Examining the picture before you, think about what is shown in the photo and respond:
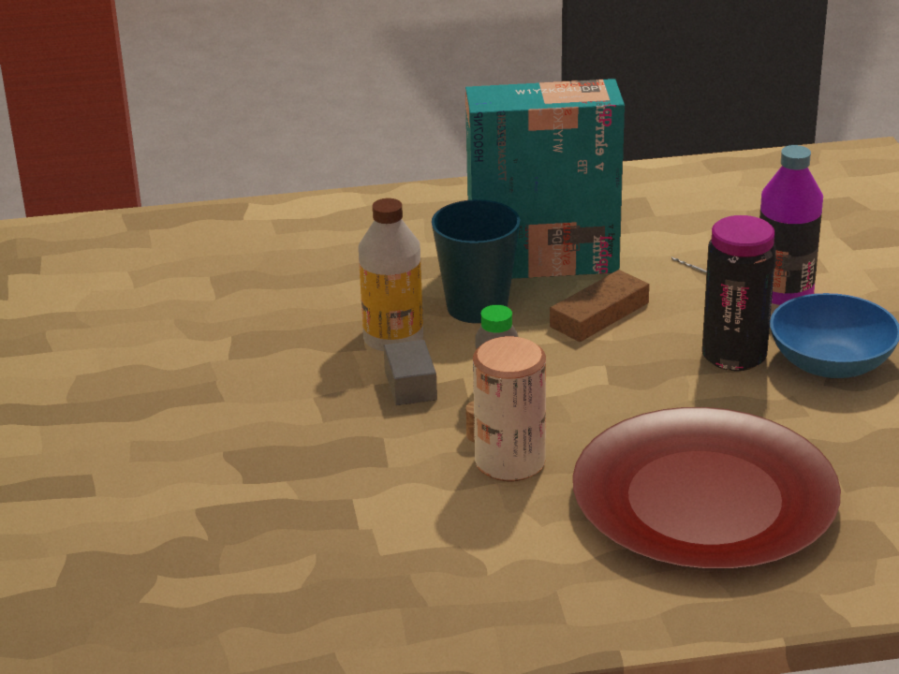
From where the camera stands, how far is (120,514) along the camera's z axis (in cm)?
166.9

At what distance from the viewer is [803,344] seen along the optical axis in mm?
1870

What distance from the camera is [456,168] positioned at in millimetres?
4027

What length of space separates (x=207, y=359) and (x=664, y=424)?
0.477 metres

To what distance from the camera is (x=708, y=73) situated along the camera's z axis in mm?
3409

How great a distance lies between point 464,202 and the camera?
1934mm

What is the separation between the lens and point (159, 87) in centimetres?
441.8

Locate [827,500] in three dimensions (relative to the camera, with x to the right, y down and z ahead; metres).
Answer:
(0.336, 0.145, 1.635)

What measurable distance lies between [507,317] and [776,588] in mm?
382

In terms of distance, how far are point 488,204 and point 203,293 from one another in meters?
0.327

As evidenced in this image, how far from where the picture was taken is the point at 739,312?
179.7cm

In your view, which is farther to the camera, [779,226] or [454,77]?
[454,77]

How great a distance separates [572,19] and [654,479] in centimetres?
176.8

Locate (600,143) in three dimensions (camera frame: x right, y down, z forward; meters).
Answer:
(0.158, -0.202, 1.922)

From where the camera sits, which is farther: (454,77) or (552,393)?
(454,77)

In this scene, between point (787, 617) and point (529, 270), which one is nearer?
point (787, 617)

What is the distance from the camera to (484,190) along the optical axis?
6.372ft
